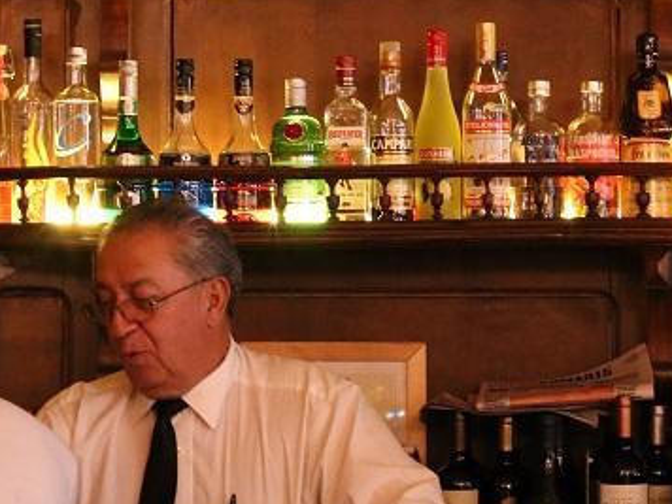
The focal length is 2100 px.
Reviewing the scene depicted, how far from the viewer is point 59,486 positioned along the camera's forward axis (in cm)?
216

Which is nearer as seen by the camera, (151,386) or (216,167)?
(151,386)

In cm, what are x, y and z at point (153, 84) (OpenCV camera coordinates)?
(-33, -30, 381)

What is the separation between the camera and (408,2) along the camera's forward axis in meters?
3.80

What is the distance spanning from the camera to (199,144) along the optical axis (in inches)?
147

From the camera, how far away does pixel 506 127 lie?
3.57m

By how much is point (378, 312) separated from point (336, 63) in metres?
0.46

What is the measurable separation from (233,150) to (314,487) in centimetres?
89

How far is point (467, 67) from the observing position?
379 cm

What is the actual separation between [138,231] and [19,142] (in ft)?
2.75

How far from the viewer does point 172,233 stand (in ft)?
9.76

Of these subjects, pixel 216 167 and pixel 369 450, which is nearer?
pixel 369 450

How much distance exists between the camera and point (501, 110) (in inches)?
143

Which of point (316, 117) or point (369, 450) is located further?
point (316, 117)

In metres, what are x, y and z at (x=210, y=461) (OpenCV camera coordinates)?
(-0.18, 0.30, 3.01)

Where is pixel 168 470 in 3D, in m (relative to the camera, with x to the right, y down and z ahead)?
(-0.23, 0.31, 2.97)

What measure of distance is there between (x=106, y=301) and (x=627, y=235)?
0.94m

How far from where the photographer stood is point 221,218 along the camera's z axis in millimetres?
3585

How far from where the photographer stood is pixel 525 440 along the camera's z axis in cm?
374

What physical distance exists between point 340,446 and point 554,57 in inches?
42.3

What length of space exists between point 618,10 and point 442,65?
0.35 metres
